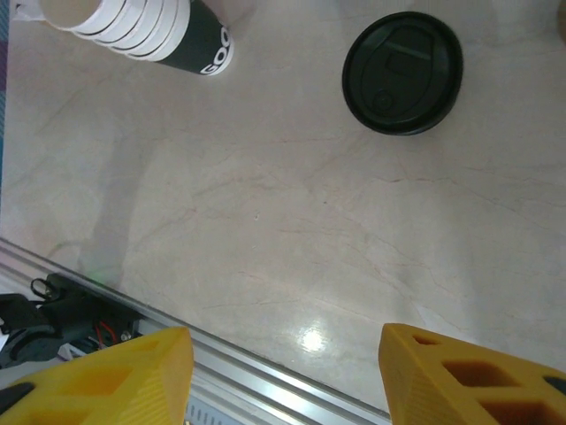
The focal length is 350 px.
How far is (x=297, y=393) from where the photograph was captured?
0.401 metres

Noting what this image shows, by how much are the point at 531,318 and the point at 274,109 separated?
318 millimetres

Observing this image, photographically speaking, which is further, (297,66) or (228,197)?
(228,197)

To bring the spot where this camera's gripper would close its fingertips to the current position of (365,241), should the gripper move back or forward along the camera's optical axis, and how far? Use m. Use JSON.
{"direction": "forward", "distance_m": 0.262}

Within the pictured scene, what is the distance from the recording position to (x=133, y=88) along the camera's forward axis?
0.469m

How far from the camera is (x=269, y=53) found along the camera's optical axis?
38.3 cm

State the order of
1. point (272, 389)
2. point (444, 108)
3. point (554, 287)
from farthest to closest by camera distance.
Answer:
1. point (272, 389)
2. point (554, 287)
3. point (444, 108)

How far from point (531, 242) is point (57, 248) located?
63.7cm

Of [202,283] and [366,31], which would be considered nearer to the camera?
[366,31]

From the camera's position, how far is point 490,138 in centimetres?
30.3

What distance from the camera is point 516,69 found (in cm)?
29.1

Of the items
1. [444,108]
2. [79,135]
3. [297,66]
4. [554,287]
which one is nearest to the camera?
[444,108]

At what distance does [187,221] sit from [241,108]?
0.159 m

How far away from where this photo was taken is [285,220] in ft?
1.280

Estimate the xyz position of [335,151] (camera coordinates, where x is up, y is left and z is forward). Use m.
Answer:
(0.064, -0.059, 0.361)

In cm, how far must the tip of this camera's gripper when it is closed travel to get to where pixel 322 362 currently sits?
32.3

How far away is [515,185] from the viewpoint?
0.298m

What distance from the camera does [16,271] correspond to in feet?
2.023

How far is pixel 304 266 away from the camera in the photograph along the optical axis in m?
0.385

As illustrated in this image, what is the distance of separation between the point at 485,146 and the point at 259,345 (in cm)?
32.1

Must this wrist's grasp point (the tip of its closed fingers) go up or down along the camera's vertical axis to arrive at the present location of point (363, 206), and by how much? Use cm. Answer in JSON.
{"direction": "up", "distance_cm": 4.2}

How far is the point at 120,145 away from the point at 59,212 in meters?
0.174

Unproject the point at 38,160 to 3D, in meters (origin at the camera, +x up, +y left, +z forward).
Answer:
(0.087, 0.396, 0.567)

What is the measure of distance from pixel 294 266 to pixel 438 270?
0.148 m

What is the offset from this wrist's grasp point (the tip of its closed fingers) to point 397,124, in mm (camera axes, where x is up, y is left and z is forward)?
(103, -89, 171)

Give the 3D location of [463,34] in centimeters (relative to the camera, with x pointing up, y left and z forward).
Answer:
(15.9, -16.4, 30.5)
